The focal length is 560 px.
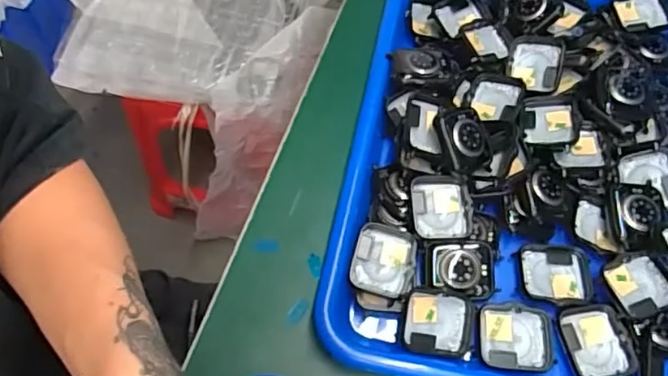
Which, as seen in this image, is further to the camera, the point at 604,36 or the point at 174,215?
the point at 174,215

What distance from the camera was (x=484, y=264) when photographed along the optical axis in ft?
1.13

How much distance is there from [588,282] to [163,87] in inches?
23.48

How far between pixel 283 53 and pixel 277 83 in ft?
0.14

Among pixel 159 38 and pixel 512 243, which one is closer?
pixel 512 243

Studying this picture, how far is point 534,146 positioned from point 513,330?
11.7 cm

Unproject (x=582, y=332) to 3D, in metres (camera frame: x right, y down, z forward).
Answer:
(0.150, 0.087, 0.343)

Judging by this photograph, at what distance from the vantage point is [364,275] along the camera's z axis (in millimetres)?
348

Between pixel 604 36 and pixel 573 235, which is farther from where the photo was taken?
pixel 604 36

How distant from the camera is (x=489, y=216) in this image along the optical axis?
371mm

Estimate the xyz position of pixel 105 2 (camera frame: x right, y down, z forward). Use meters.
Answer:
(-0.327, -0.265, 0.788)

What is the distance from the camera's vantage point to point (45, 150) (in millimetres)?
346

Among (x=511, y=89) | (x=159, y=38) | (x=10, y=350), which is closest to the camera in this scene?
(x=10, y=350)

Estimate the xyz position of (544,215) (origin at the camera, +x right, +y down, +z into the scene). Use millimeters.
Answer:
(135, 18, 361)

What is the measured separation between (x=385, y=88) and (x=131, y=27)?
1.728 ft

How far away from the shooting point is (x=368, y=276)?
1.144 feet

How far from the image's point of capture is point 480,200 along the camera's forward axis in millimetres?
373

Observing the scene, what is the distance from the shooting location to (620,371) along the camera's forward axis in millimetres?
331

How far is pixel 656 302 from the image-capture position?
1.125ft

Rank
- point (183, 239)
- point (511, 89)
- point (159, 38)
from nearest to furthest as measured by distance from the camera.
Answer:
point (511, 89) → point (159, 38) → point (183, 239)

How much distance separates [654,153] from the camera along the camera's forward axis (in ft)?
1.23

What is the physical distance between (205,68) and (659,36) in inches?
21.62

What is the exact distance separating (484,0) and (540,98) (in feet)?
0.34
